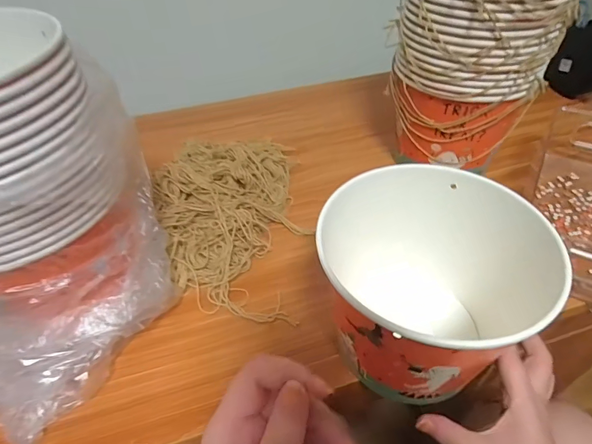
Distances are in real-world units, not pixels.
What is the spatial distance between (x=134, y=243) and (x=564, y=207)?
0.49 metres

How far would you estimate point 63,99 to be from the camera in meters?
0.24

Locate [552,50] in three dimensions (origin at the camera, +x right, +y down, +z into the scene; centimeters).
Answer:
(26.2, -17.6, 38.2)

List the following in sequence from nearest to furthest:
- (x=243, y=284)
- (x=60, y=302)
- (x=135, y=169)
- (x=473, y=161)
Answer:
(x=60, y=302) → (x=135, y=169) → (x=243, y=284) → (x=473, y=161)

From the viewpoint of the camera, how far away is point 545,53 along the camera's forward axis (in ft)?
1.24

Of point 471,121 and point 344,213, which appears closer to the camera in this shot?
point 344,213

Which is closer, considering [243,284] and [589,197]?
[243,284]

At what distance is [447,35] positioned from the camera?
37.0 cm

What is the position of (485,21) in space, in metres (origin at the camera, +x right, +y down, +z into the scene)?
(0.175, -0.186, 0.344)

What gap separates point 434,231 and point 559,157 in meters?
0.34

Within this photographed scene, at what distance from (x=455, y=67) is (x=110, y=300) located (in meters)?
0.40

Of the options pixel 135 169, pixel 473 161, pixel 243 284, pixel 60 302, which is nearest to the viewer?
pixel 60 302

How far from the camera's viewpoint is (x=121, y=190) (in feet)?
1.04

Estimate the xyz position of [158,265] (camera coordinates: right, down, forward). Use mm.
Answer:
(-133, 42, 361)

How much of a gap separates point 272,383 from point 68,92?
22.5cm

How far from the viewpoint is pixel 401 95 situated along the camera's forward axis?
45.4cm

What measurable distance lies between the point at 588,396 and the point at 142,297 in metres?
1.20

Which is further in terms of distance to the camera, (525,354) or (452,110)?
(452,110)

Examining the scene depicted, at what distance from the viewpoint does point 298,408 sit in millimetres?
189

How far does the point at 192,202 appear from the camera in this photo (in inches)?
17.19

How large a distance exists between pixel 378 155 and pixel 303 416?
433 mm

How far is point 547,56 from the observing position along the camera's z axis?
1.259ft

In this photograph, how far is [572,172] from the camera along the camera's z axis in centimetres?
50.6
